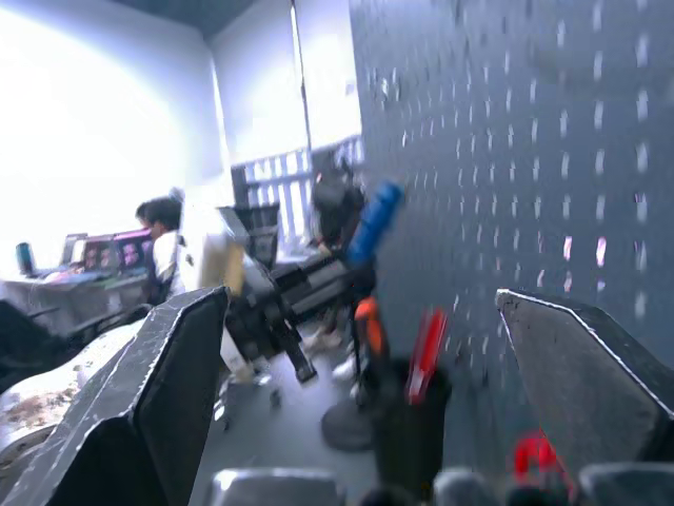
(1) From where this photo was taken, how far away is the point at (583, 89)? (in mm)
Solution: 223
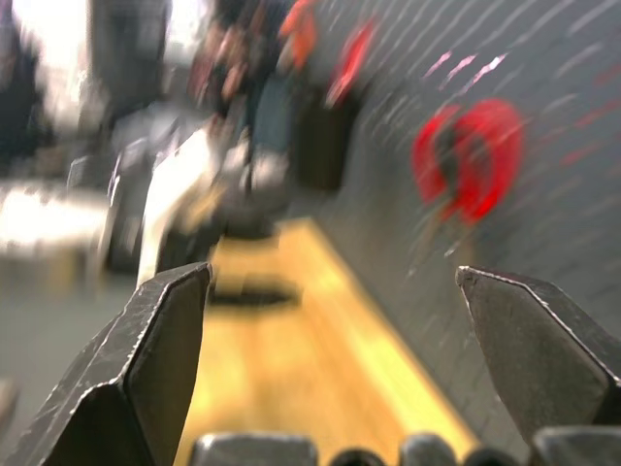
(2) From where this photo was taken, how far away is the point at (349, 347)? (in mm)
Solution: 466
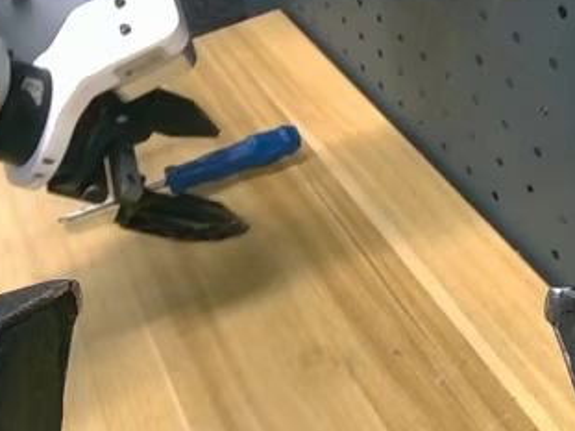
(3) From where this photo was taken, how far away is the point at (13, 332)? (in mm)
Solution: 78
